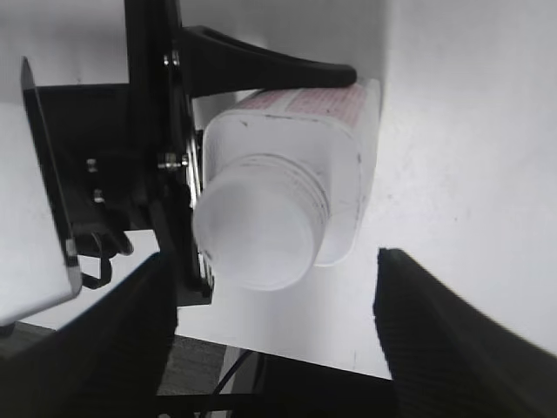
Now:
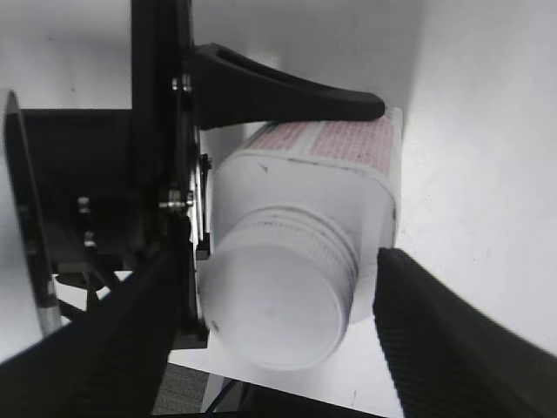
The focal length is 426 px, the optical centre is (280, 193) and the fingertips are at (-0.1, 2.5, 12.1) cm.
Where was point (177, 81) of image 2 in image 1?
[168, 57]
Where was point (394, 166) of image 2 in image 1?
[363, 122]
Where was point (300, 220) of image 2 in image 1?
[276, 162]
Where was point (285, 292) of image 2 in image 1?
[265, 219]
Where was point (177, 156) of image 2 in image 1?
[171, 124]
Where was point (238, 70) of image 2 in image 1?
[221, 44]
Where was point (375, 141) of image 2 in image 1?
[346, 101]
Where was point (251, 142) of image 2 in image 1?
[235, 105]
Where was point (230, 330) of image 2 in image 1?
[223, 255]
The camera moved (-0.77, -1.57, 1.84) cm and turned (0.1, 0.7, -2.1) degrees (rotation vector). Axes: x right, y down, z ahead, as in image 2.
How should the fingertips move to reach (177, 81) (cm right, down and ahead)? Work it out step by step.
Match in image 1: (168, 57)
Lens distortion: small
Without the rotation = (168, 57) rotated by (-0.1, -0.7, 2.1) degrees = (168, 53)
Disparity in y = 53 - 81 = -28 px
Pixels from centre = 53 - 193 = -140 px
Depth = (focal length × move down - pixels from centre × move ahead) / disparity = (426 × (-1.57) - (-140) × 1.84) / (-28) = (-668.82 - (-257.6)) / (-28) = -411.22 / (-28) = 14.7 cm
Right of the camera = (x - centre x) × depth / focal length = (177 - 280) × 14.7 / 426 = -3.6 cm
Down from the camera = (y - centre y) × depth / focal length = (81 - 193) × 14.7 / 426 = -3.9 cm
Offset = (right, down, depth) - fingertips = (-3.6, -3.9, 14.7) - (-0.1, 2.5, 12.1) = (-3.5, -6.4, 2.6) cm
Between the fingers? no
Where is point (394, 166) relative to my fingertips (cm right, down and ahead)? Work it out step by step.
Match in image 1: (363, 122)
Lens distortion: small
Without the rotation = (363, 122) rotated by (-0.1, -0.7, 2.1) degrees = (360, 126)
Disparity in y = 126 - 166 = -40 px
Pixels from centre = 126 - 193 = -67 px
Depth = (focal length × move down - pixels from centre × move ahead) / disparity = (426 × (-1.57) - (-67) × 1.84) / (-40) = (-668.82 - (-123.28)) / (-40) = -545.54 / (-40) = 13.6 cm
Right of the camera = (x - centre x) × depth / focal length = (394 - 280) × 13.6 / 426 = 3.6 cm
Down from the camera = (y - centre y) × depth / focal length = (166 - 193) × 13.6 / 426 = -0.9 cm
Offset = (right, down, depth) - fingertips = (3.6, -0.9, 13.6) - (-0.1, 2.5, 12.1) = (3.7, -3.4, 1.5) cm
Between the fingers? no
